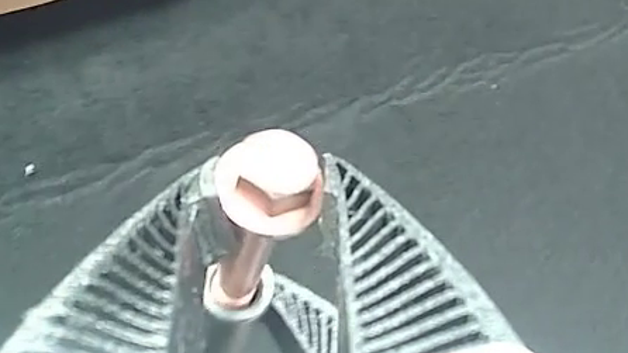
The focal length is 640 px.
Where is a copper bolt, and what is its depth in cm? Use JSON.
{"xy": [268, 177], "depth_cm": 11.7}
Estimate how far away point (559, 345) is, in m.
0.313
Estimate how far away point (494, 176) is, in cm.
31.2
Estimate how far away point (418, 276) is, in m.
0.096
